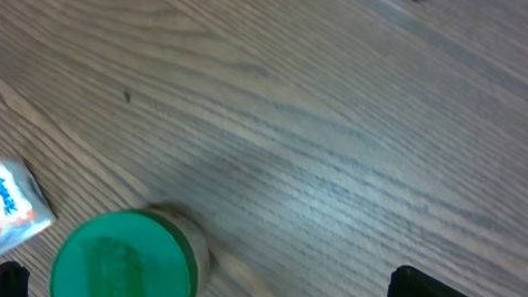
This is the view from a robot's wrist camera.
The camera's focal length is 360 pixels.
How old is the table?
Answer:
I can't tell its age from a photo.
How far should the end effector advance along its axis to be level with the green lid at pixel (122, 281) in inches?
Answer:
To be level with the green lid at pixel (122, 281), the gripper must still advance 2.0 in.
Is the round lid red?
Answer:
No, it's green.
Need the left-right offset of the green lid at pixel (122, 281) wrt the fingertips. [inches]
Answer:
The left-right offset of the green lid at pixel (122, 281) with respect to the end effector is 1.7 in left.
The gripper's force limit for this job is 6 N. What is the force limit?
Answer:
6 N.
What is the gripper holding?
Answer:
It doesn't appear to be holding anything.
